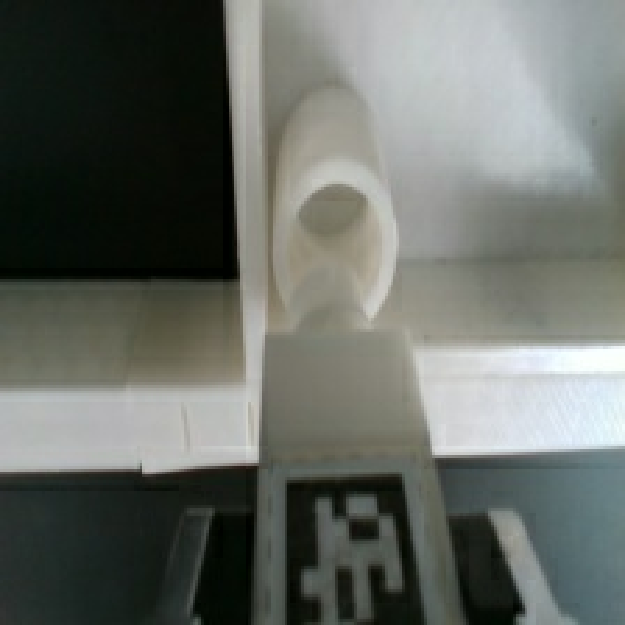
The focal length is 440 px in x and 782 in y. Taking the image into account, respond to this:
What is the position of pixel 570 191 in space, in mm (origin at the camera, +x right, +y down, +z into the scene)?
(83, -22, 145)

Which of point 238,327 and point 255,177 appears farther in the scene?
point 238,327

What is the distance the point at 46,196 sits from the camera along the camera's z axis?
138 mm

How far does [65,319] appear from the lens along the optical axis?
0.141 m

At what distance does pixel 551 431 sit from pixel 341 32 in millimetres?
99

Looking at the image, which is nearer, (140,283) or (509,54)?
(509,54)

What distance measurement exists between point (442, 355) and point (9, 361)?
12.9cm

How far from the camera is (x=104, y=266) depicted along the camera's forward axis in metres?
0.148

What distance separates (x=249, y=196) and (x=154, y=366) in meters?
0.047

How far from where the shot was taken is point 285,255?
11.9cm

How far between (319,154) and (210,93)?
40 mm

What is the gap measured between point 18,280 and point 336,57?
0.371ft

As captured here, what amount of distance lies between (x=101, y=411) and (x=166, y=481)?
0.211ft

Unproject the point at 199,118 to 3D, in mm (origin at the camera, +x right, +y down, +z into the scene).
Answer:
(-35, -32, 132)

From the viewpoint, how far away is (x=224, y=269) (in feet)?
0.496

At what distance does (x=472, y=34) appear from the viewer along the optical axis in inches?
4.95

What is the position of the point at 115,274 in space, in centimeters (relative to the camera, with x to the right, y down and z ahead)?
(-6.8, -0.6, 14.9)

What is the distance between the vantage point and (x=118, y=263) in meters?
0.148

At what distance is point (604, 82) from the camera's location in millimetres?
133

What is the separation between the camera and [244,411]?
0.443 ft
